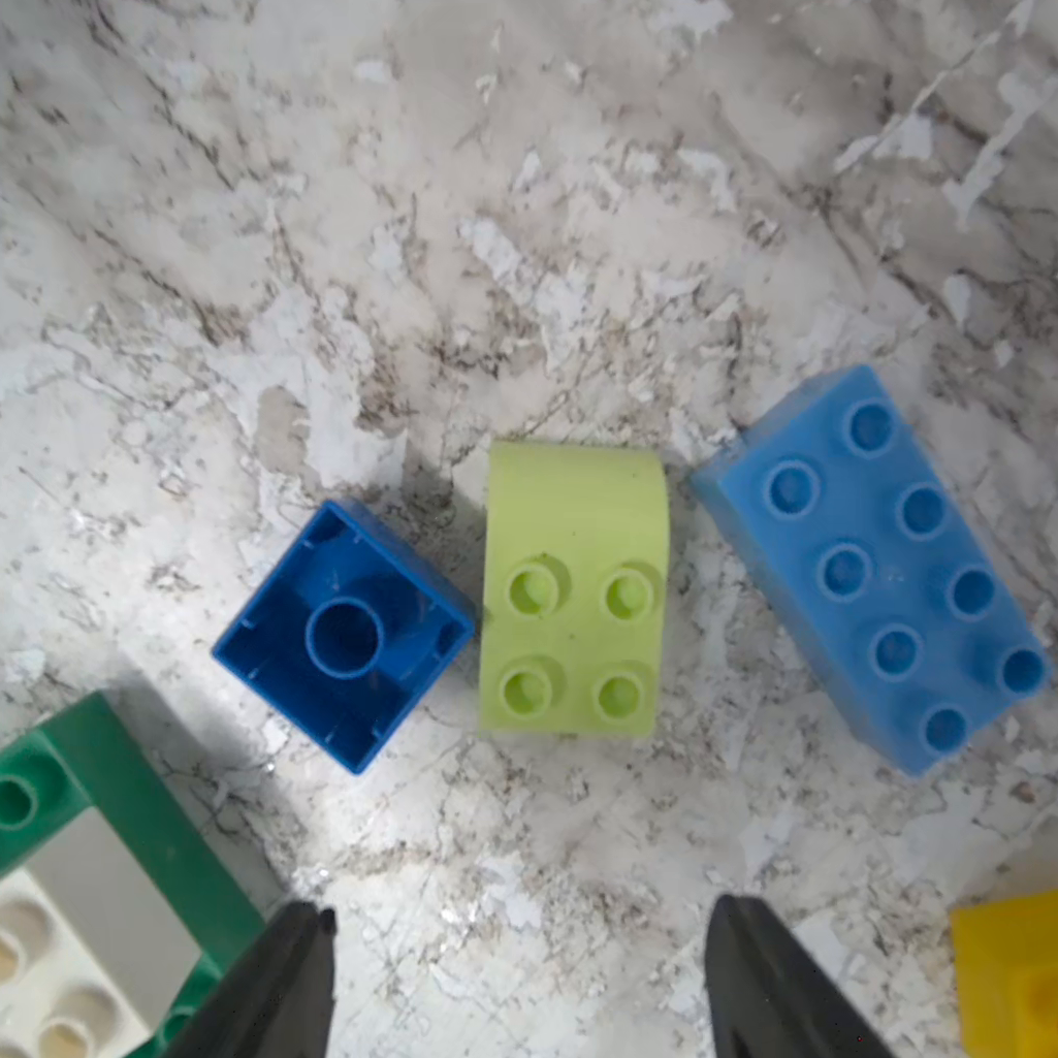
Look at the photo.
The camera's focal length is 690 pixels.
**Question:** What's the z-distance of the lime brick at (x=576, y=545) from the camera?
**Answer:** 119 mm

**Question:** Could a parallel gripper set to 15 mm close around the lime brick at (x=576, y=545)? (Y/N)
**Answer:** N

